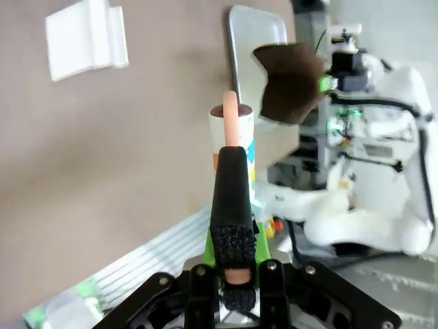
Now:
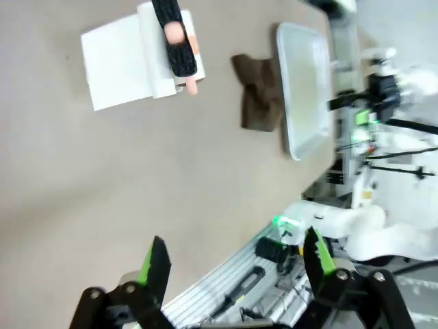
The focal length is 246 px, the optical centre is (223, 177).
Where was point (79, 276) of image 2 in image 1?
[31, 223]
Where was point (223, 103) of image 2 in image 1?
[170, 77]
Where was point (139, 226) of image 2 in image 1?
[85, 182]
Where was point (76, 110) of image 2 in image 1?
[37, 80]
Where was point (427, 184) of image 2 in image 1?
[404, 177]
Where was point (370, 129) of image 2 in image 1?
[347, 119]
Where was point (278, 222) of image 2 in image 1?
hidden
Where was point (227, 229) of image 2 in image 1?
[174, 195]
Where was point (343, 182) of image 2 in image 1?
[318, 170]
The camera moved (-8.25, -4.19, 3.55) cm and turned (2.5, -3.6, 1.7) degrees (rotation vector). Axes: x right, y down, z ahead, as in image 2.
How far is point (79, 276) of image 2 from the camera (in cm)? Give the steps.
Same point in image 1: (31, 223)
Lens distortion: too large to triangulate
Estimated depth ~ 28.2 cm
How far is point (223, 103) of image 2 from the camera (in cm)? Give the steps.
Same point in image 1: (170, 77)
Lens distortion: too large to triangulate
Estimated depth ~ 44.5 cm
